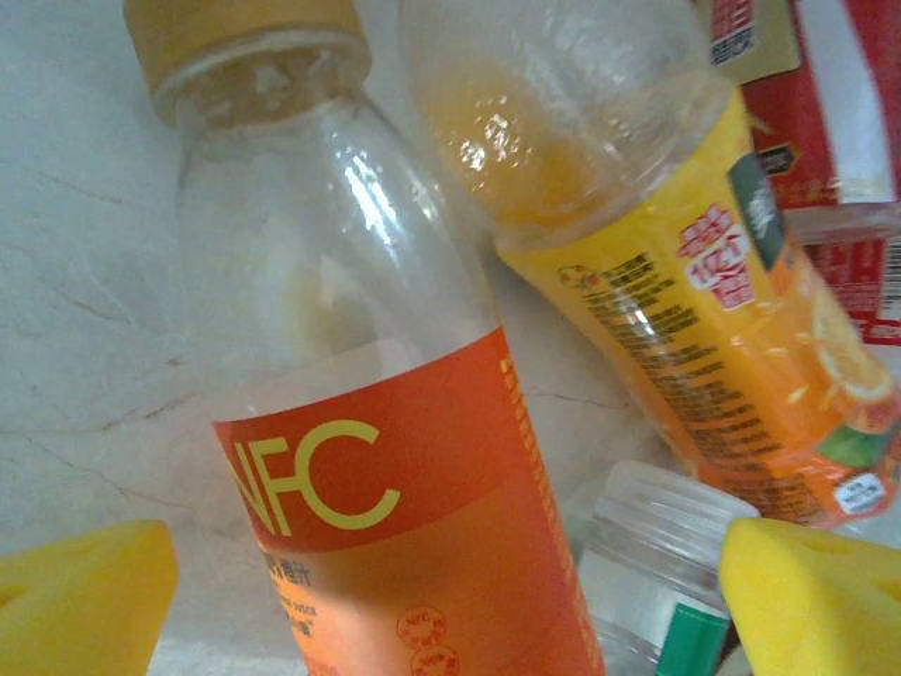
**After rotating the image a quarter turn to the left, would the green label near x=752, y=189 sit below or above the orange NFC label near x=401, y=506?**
above

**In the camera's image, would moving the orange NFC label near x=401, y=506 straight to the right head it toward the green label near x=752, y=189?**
yes

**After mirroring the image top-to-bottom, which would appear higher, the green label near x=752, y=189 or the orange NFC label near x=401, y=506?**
the orange NFC label

